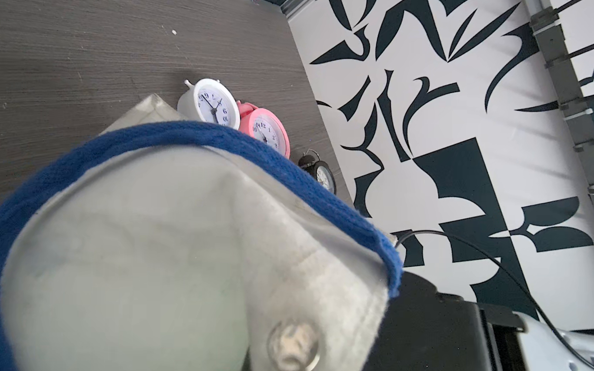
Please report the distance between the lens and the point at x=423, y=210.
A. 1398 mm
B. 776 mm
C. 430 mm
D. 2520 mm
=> B
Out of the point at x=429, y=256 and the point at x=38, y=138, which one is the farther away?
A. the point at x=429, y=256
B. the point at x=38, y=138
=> A
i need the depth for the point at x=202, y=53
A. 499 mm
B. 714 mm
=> A
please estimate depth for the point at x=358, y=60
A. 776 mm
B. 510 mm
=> A
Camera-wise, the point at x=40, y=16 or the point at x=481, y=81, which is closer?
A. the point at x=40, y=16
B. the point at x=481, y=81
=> A
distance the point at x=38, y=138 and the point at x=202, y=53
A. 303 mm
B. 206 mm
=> A
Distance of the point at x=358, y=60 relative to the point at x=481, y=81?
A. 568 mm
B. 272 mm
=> B
